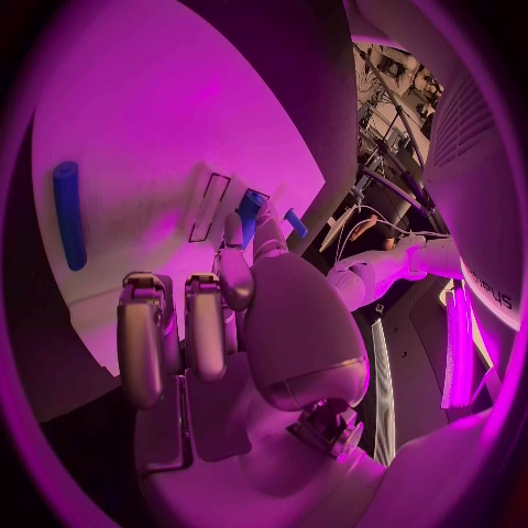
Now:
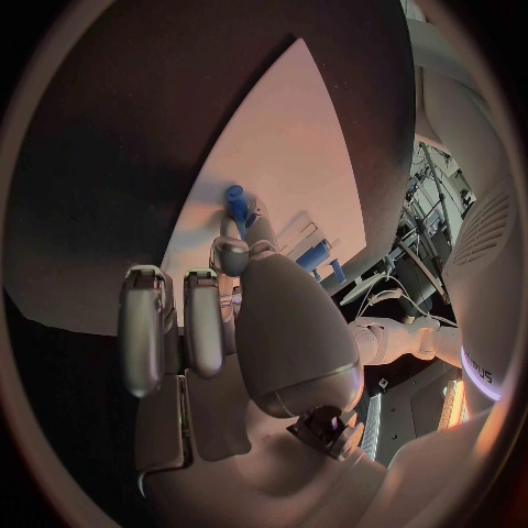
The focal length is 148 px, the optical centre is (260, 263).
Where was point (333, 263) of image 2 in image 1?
[288, 216]
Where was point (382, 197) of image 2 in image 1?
[327, 114]
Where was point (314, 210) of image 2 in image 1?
[219, 160]
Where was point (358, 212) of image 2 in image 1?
[298, 142]
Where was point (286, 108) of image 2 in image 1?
out of view
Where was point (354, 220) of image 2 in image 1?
[297, 154]
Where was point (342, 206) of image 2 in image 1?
[267, 138]
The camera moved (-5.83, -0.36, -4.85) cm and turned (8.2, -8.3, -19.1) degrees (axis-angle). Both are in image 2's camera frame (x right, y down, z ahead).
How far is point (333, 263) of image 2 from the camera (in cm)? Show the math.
Same point in image 1: (288, 216)
Lens distortion: too large to triangulate
Estimated depth ≈ 28.7 cm
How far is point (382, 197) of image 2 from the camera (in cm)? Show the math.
Same point in image 1: (327, 114)
Lens distortion: too large to triangulate
Estimated depth ≈ 19.4 cm
